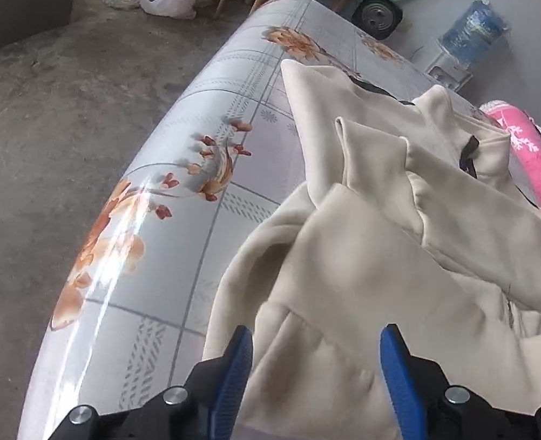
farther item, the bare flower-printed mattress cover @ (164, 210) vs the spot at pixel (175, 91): The spot at pixel (175, 91).
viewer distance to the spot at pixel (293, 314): 15.7 cm.
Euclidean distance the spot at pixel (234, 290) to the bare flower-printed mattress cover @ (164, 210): 6.6 cm.
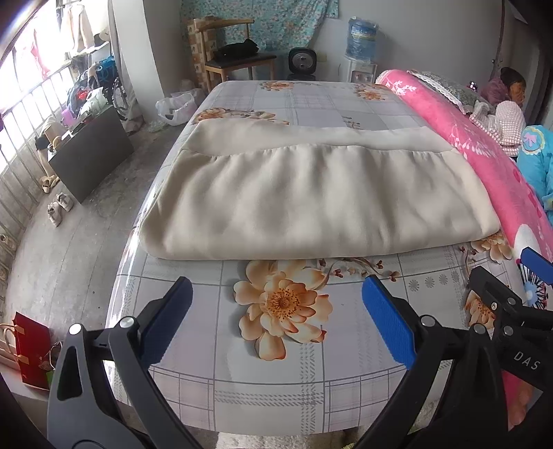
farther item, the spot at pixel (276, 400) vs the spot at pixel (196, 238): The spot at pixel (196, 238).
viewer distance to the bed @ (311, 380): 15.0 cm.
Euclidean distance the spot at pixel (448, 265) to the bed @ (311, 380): 21.6 cm.
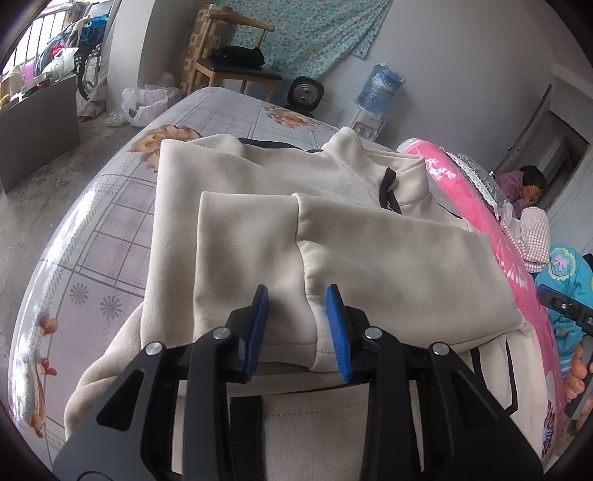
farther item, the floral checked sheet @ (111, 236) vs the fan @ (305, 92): The fan.
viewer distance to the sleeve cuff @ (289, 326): 11.2 cm.
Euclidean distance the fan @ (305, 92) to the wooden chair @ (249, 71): 62.3 cm.
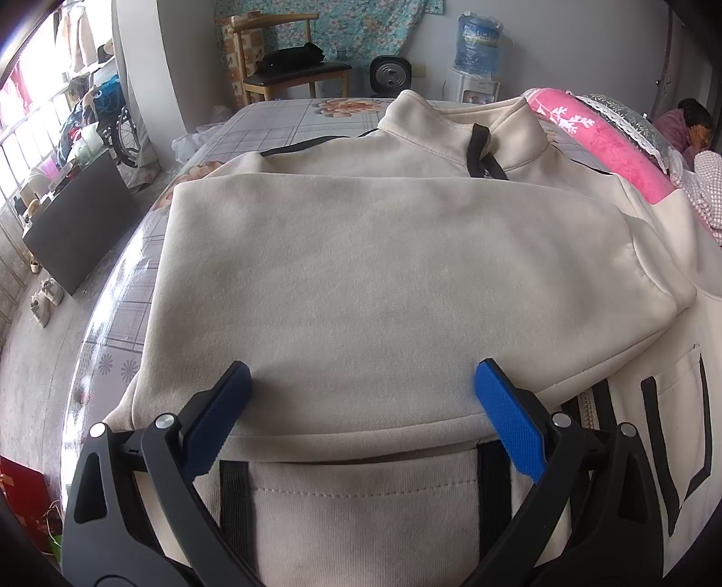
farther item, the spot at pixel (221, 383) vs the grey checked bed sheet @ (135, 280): The grey checked bed sheet @ (135, 280).
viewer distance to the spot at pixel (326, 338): 12.2 cm.
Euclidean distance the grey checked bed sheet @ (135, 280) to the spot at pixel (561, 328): 27.5 cm.
